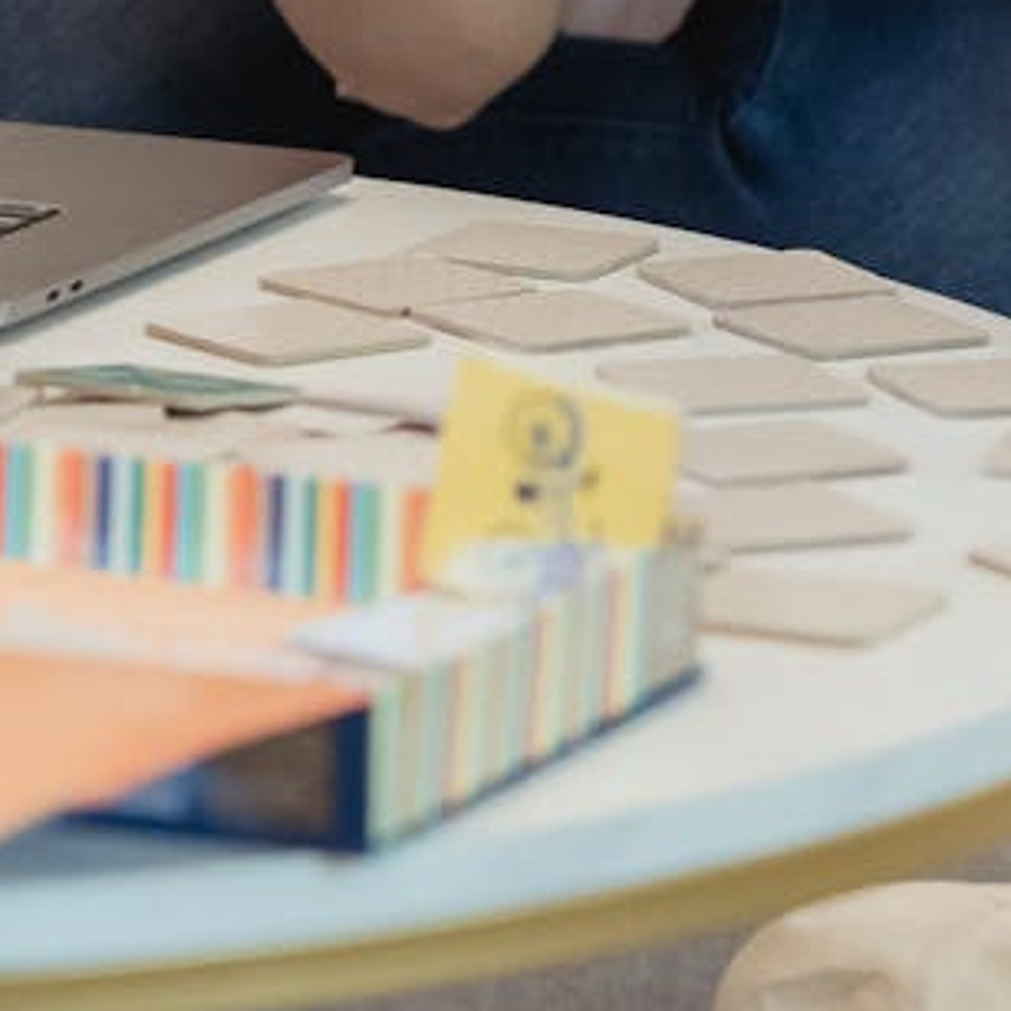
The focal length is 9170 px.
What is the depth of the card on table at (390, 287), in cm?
273.5
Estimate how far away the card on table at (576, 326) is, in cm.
270.6
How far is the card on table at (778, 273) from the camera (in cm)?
276.2
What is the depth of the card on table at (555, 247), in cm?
278.9
